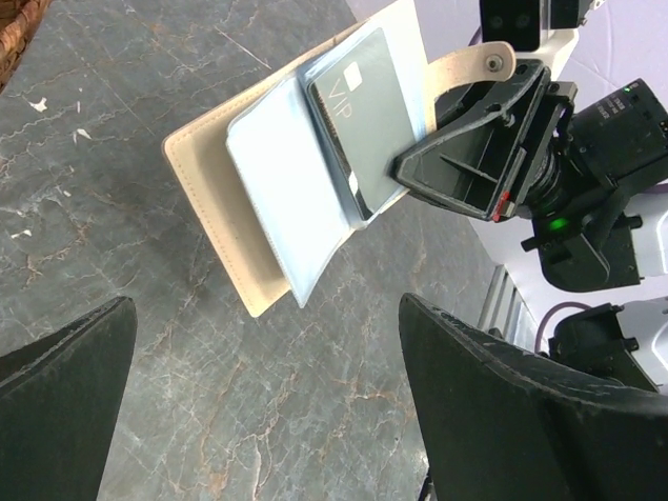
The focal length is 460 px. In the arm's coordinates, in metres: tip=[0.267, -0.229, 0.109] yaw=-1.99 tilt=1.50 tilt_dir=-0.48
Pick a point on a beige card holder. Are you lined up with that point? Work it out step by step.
Beige card holder: at (483, 63)
Where the gripper would land if it went straight down: (120, 381)
Offset right in the picture ~ 0.113 m
Offset up in the picture ~ 0.174 m
Picture right, in the arm's axes = (cos(yaw), sin(yaw)) = (cos(-1.99), sin(-1.99)) = (-0.407, -0.913)
Picture up, in the arm's axes = (-sin(yaw), cos(yaw)) = (0.913, -0.407)
Move = offset right * picture right + offset up * picture up = 0.113 * (-0.407, -0.913) + 0.174 * (0.913, -0.407) = (0.113, -0.174) m
Goal = tip + move = (0.267, -0.229) + (0.113, -0.174) = (0.380, -0.403) m
Distance to move = sqrt(0.113**2 + (-0.174)**2) = 0.207 m
Lined up (within 0.02 m)? 0.207 >= 0.02, so no
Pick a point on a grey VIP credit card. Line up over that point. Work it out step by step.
Grey VIP credit card: at (356, 98)
Where the gripper would land if it went straight down: (120, 381)
Offset right in the picture ~ 0.037 m
Offset up in the picture ~ 0.116 m
Picture right, in the arm's axes = (cos(yaw), sin(yaw)) = (cos(-1.99), sin(-1.99)) = (-0.407, -0.913)
Picture up, in the arm's axes = (-sin(yaw), cos(yaw)) = (0.913, -0.407)
Move = offset right * picture right + offset up * picture up = 0.037 * (-0.407, -0.913) + 0.116 * (0.913, -0.407) = (0.091, -0.081) m
Goal = tip + move = (0.267, -0.229) + (0.091, -0.081) = (0.358, -0.310) m
Distance to move = sqrt(0.091**2 + (-0.081)**2) = 0.122 m
Lined up before moving (within 0.02 m)? 0.122 >= 0.02, so no
